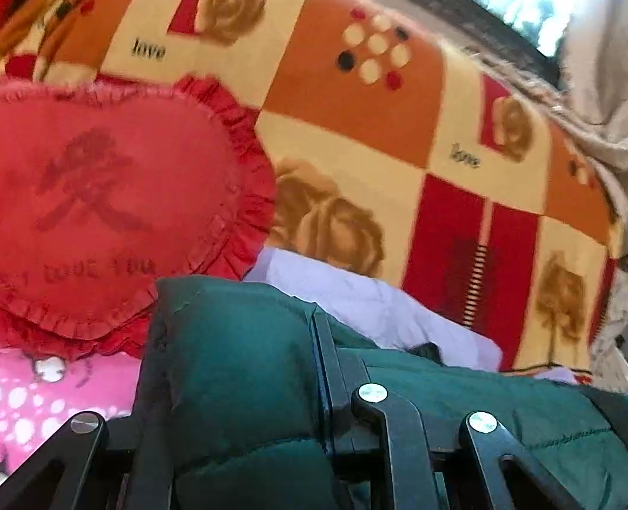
Depth comparison of the spot at pixel (x=129, y=227) and the spot at pixel (x=529, y=66): the farther is the spot at pixel (x=529, y=66).
The photo places the spot at pixel (x=353, y=246) at a depth of 19.7 inches.
Measured from the camera, the spot at pixel (x=339, y=40) is 19.2 inches away.
Relative to the camera, the spot at pixel (x=243, y=398) sits at a depth of 3.0 inches.
The distance from the camera to the spot at pixel (x=167, y=162) is 14.4 inches.
The distance separating the spot at pixel (x=243, y=398) and the spot at pixel (x=129, y=227) is roughly 11.8 inches.
The scene depth at the spot at pixel (x=582, y=344) is 23.4 inches.
